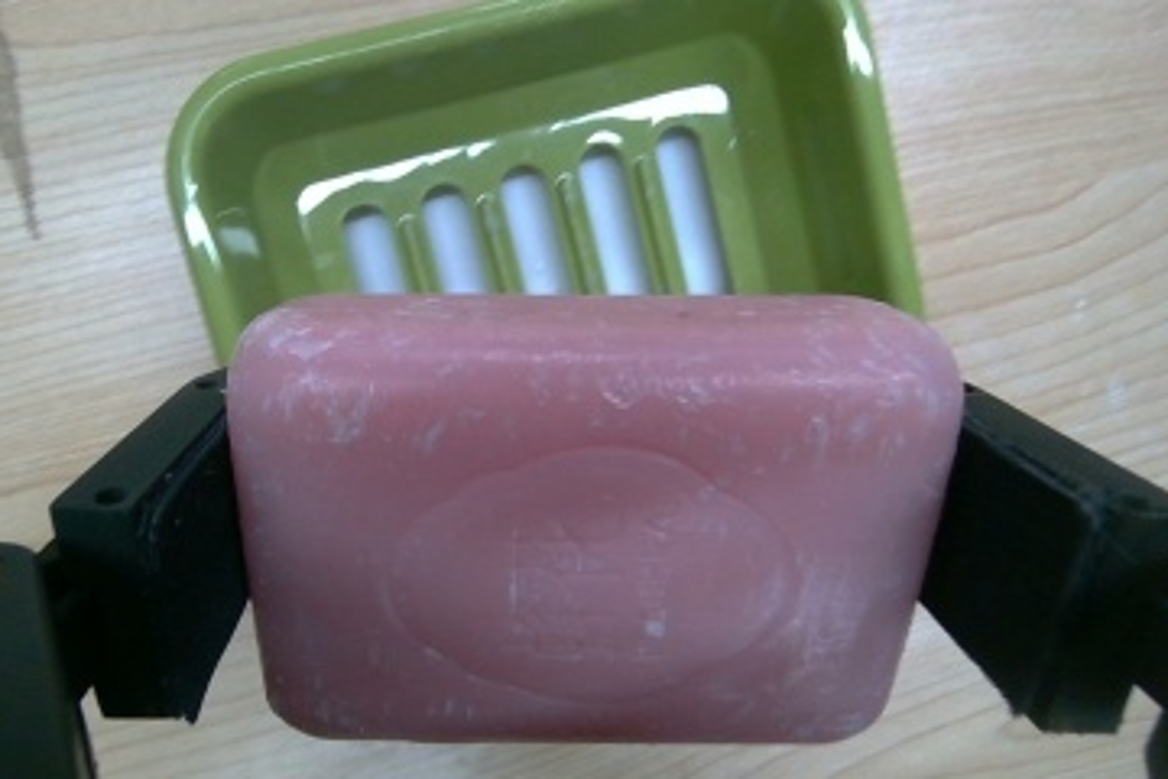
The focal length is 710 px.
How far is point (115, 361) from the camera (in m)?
0.158
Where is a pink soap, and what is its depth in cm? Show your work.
Pixel: (588, 494)
Opposite edges: (244, 519), (936, 519)
Apparent size = 936 − 244 = 692 px
Real size ≈ 7.7 cm
Distance = focal length × real size / apparent size = 710 × 7.7 / 692 = 7.9 cm
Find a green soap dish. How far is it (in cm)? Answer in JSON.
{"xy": [595, 147], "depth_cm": 15.1}
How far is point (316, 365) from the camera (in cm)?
7.2
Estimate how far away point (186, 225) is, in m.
0.119
